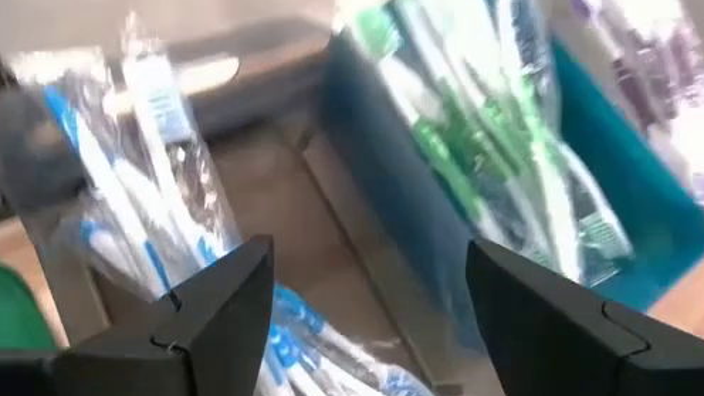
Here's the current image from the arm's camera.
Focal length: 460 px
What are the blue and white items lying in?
They are lying in a greyish-brown, box-like container.
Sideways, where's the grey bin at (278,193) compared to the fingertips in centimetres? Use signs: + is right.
-4.0
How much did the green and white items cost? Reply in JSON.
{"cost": null, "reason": "can't tell from the photo"}
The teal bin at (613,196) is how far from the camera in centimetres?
25.1
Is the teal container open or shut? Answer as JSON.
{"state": "open"}
